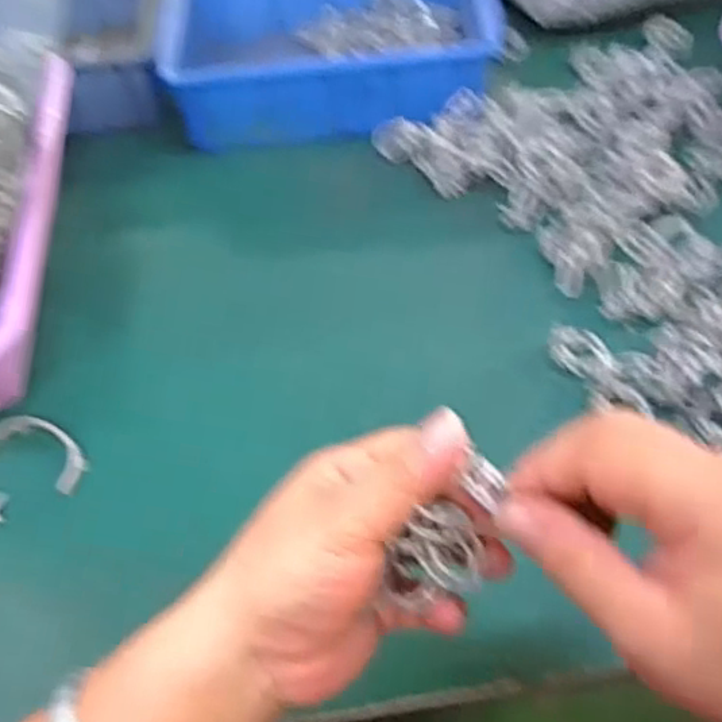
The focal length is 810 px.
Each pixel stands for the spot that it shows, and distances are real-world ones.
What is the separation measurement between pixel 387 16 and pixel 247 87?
6.69 inches

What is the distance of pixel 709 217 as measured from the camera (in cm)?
53.5

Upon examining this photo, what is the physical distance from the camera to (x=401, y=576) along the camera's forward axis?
0.32 m

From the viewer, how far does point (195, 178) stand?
2.005 ft

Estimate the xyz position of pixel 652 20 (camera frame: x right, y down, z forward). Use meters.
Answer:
(0.228, -0.270, 0.652)

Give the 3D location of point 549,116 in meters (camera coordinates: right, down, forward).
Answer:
(0.129, -0.170, 0.568)

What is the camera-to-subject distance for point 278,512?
0.29 metres

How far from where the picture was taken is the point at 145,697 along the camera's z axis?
267mm

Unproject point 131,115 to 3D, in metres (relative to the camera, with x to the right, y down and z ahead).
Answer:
(-0.182, -0.195, 0.627)

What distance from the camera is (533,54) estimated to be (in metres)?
0.65

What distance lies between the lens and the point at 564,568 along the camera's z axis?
0.855ft

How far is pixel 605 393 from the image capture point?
454mm

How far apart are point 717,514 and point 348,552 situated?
11.1cm

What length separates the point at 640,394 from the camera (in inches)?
17.80

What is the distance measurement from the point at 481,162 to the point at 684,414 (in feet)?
0.72

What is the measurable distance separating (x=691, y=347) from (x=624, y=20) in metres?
0.33
